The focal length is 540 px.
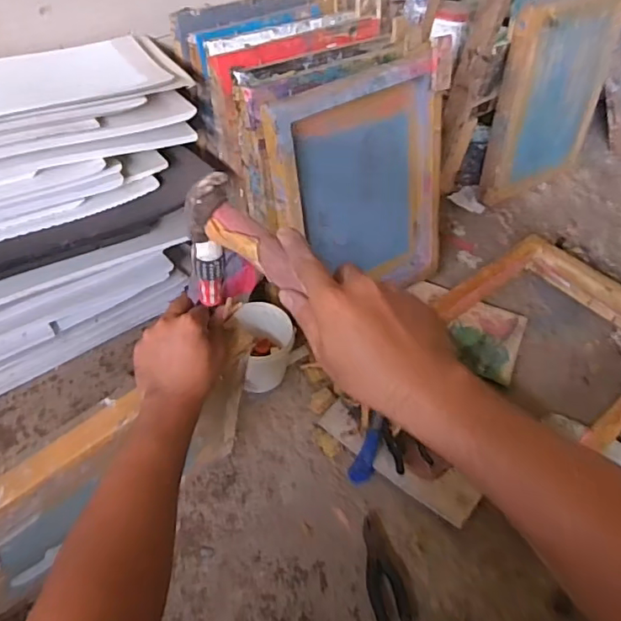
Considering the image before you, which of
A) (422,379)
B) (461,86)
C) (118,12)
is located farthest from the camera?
(461,86)

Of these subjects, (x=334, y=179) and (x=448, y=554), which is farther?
(x=334, y=179)

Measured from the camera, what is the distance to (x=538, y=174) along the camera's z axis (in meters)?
1.413

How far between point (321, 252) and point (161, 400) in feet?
1.896

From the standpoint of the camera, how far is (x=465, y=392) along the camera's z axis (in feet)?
1.212

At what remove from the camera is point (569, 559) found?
1.121 ft

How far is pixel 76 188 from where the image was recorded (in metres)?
0.810

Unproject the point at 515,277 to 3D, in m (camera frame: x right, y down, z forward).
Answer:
(0.417, -0.071, 1.184)

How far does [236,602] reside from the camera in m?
0.759

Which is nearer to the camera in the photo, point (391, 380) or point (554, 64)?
point (391, 380)

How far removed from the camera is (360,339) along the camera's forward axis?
37.6 cm

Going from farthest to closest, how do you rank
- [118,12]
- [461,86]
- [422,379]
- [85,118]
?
[461,86], [118,12], [85,118], [422,379]

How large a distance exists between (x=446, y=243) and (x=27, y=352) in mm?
926

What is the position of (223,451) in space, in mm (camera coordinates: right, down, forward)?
(-138, 217, 841)

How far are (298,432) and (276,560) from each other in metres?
0.212

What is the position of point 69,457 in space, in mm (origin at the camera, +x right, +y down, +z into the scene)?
(-235, 143, 511)

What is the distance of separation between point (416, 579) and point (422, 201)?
26.51 inches

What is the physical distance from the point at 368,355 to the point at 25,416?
744 millimetres

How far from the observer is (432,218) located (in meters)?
1.134

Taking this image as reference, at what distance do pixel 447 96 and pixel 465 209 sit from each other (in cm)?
27.6

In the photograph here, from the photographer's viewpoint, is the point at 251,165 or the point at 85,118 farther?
the point at 251,165

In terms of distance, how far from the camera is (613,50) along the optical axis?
130.5 cm

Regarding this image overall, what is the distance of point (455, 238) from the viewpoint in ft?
4.279
